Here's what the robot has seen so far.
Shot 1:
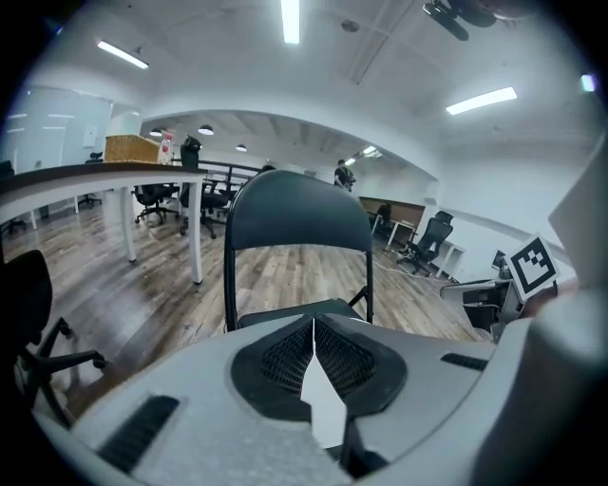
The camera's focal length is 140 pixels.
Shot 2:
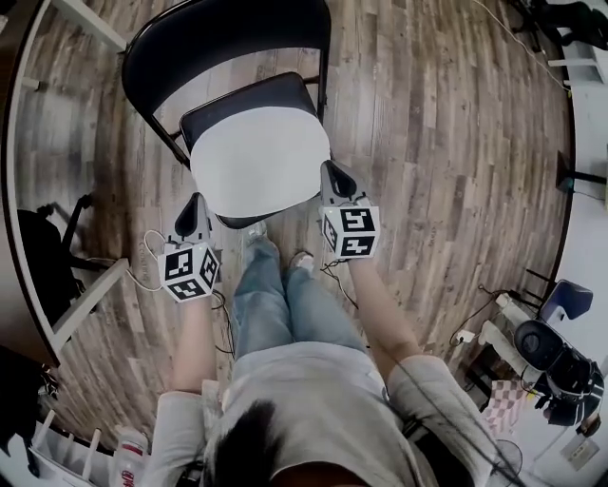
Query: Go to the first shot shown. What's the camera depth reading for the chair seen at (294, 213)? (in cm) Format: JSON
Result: {"value_cm": 32}
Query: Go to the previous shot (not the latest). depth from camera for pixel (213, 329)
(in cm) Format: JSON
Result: {"value_cm": 60}
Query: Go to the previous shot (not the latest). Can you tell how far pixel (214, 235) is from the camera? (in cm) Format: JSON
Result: {"value_cm": 149}
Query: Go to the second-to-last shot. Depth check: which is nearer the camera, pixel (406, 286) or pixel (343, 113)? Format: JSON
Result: {"value": "pixel (406, 286)"}
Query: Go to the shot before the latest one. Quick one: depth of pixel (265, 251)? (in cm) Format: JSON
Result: {"value_cm": 155}
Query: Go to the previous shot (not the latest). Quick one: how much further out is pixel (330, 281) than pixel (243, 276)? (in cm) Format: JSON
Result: {"value_cm": 27}
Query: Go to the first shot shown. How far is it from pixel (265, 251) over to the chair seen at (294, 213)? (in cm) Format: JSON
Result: {"value_cm": 131}
